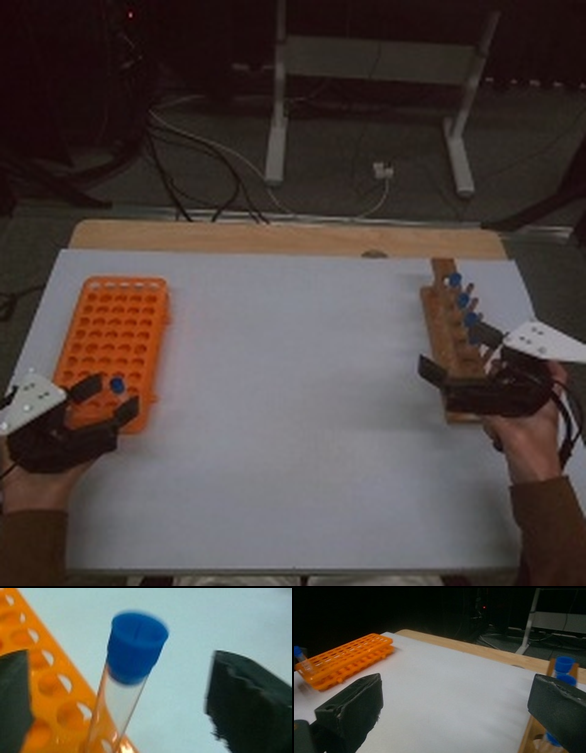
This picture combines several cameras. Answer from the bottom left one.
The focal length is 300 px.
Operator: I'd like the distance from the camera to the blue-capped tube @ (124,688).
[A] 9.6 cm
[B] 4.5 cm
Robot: A
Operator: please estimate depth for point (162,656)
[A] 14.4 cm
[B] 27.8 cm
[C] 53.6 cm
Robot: B
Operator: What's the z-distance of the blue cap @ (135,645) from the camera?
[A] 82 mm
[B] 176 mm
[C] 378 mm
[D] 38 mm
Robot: A
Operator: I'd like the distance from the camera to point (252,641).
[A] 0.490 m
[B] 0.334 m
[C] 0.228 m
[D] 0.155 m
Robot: B
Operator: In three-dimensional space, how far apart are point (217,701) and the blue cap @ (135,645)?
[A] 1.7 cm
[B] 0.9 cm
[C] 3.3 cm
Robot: C
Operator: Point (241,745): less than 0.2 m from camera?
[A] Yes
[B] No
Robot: A
